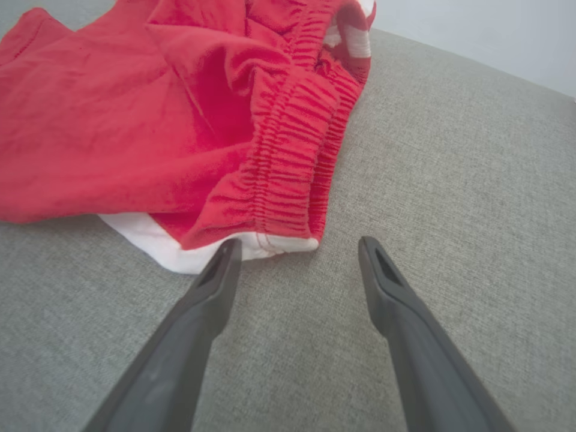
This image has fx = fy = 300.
(1) how much further is pixel (142, 22) than pixel (518, 394) from the cam
In m, please.
Solution: 0.102
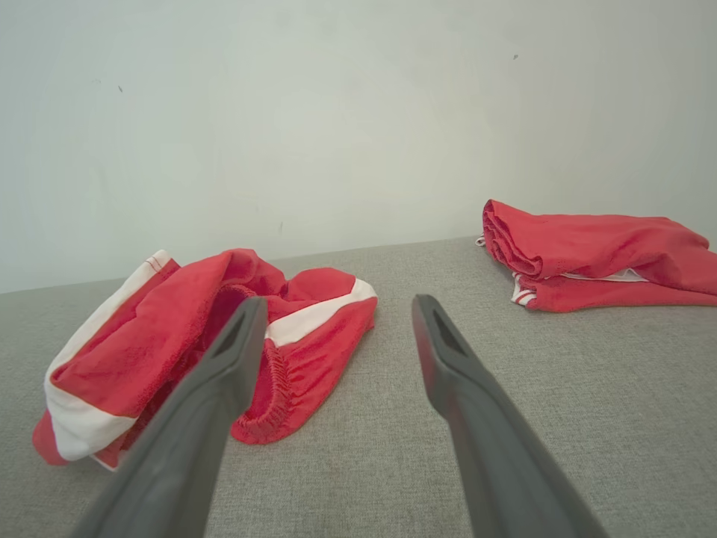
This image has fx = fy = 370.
(2) how much further is pixel (686, 118) than pixel (383, 279) from the cam
In m, please.
Solution: 0.170
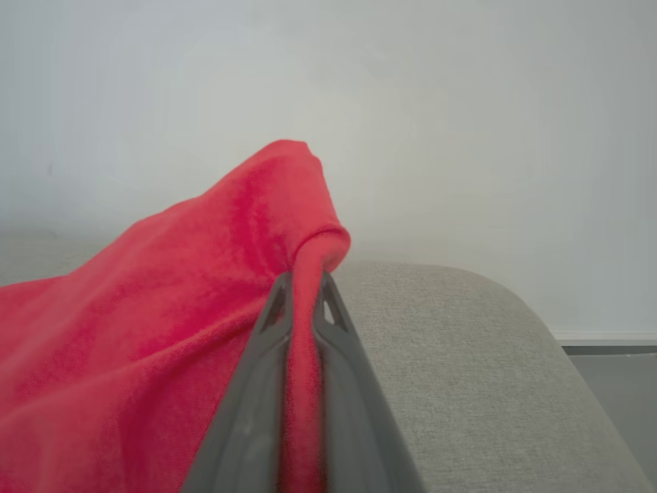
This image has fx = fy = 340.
(3) how much further is pixel (555, 116) than pixel (463, 461) from the cam
In m, please.
Solution: 0.182
